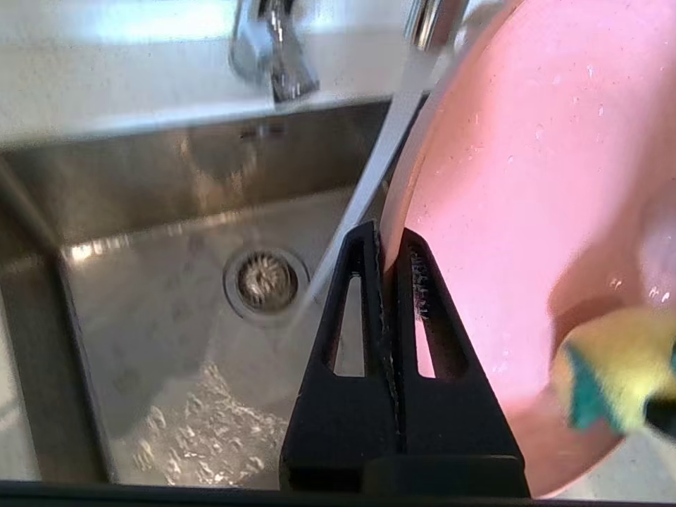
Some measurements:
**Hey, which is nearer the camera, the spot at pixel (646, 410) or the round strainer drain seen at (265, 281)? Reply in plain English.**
The nearer one is the spot at pixel (646, 410).

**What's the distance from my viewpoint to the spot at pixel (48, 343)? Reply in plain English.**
I'd estimate 16.4 in.

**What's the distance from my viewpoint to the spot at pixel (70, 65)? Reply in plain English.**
Maybe 16.5 in.

